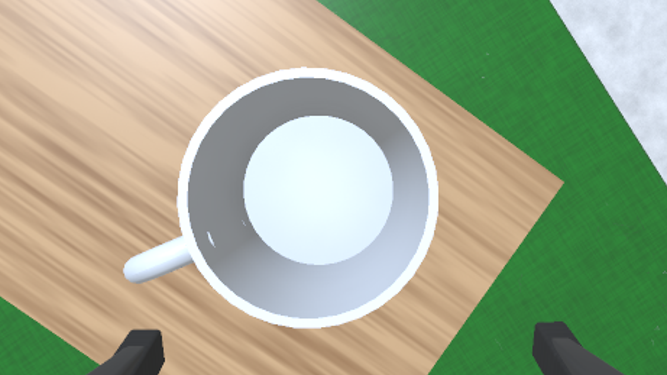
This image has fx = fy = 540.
How far off is the mug at pixel 303,200 from whoever took this picture? A rough figure will do. Spell it out. Answer: Twenty-seven centimetres
In this picture, how far from the camera is the spot at 84,112? A rough figure will do. Spell it out. Answer: Twenty-seven centimetres
What's the straight distance from the spot at 518,102 over to the mug at pixel 303,200? A rough figure will do. Spell it out. Answer: Twelve centimetres
how far away is the spot at 566,154 from the camera in this shot
A rough figure will do. Spell it out. Answer: Twenty-seven centimetres
Measured from the camera, is the spot at 90,64 farther than the spot at 608,36? Answer: No
